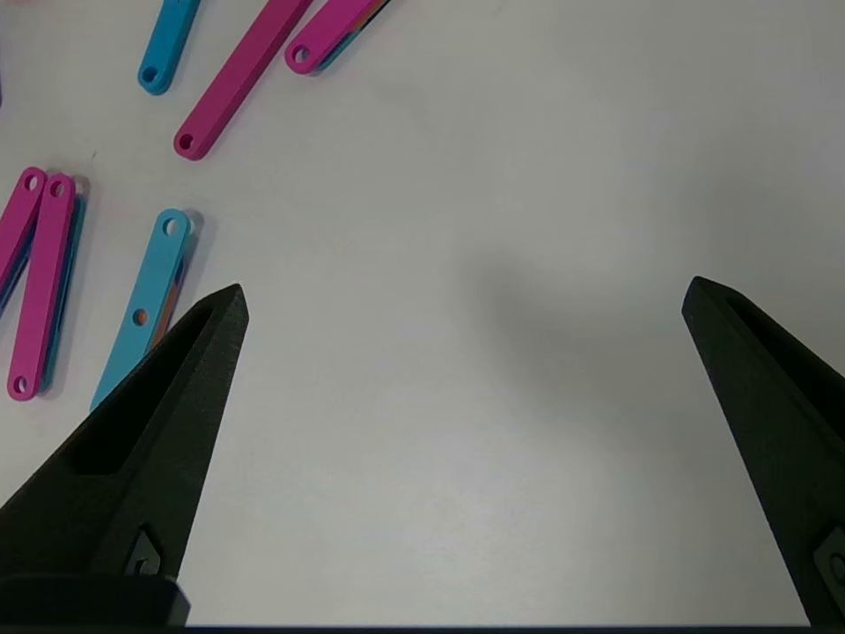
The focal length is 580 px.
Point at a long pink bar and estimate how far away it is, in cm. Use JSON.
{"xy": [55, 217], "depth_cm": 32.1}
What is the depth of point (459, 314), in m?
0.268
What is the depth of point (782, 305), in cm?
23.4
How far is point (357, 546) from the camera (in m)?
0.266
